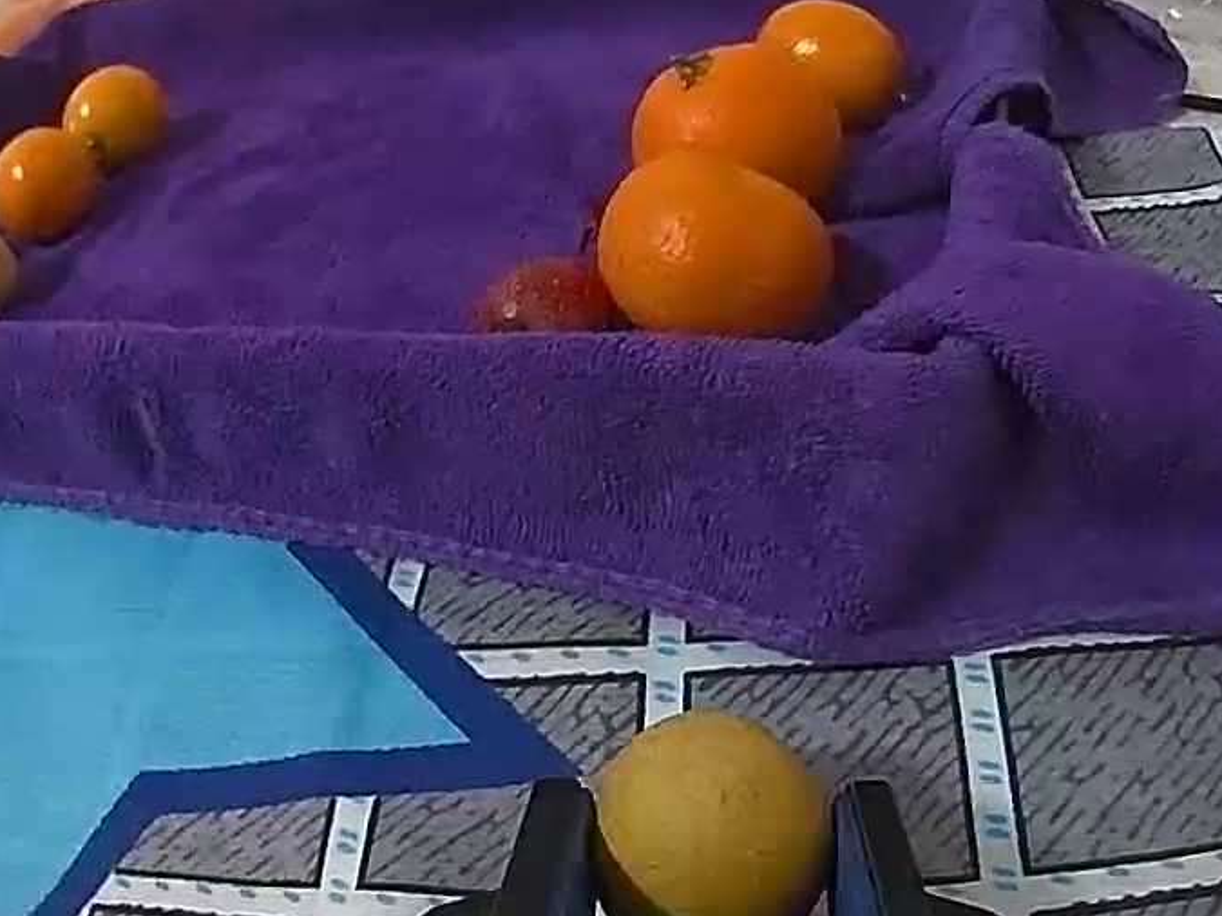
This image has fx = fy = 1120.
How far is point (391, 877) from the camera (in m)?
0.14
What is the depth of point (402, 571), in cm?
17.3
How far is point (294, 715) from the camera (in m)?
0.15
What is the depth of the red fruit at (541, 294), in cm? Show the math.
Real size ≈ 2.2 cm
Edge pixels: (483, 296), (608, 292)
Apparent size = √((608 − 483)² + (296 − 292)²) = 125 px
Depth = focal length × real size / apparent size = 1120 × 2.2 / 125 = 19.7 cm
